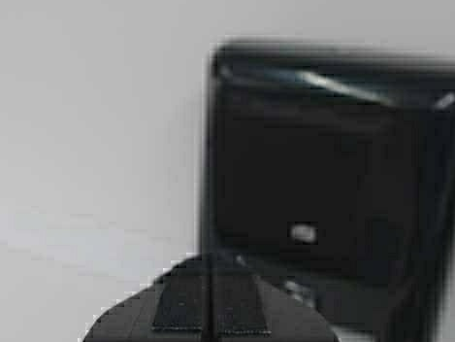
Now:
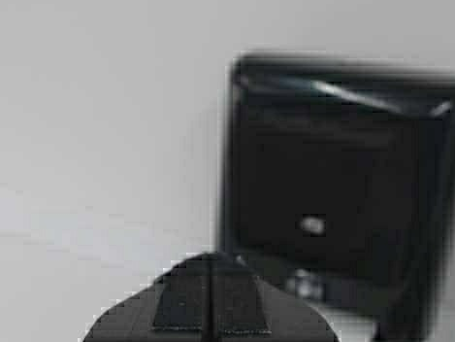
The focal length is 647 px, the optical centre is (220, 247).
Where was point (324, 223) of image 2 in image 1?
[316, 229]
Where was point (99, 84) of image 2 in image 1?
[69, 75]
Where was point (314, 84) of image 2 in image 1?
[303, 75]
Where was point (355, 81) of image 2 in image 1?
[348, 73]
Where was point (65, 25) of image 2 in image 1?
[31, 11]
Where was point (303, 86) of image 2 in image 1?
[288, 79]
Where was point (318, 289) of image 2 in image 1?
[310, 301]
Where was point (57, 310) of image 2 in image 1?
[27, 323]
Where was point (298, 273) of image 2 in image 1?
[287, 284]
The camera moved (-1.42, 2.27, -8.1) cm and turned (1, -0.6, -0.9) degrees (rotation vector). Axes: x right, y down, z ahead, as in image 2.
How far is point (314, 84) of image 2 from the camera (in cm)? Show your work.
Same point in image 1: (303, 75)
Lens distortion: small
With the camera's turn undone = (303, 75) rotated by (-1, 0.6, 0.9) degrees = (312, 88)
Shift in y = 88 − 84 = 4 px, too small to triangulate
Depth by eye ≈ 74.3 cm
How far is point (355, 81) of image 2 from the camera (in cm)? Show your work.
Same point in image 1: (348, 73)
Lens distortion: small
With the camera's turn undone = (348, 73) rotated by (-1, 0.6, 0.9) degrees = (357, 87)
Shift in y = 87 − 81 = 6 px, too small to triangulate
Depth by eye ≈ 72.9 cm
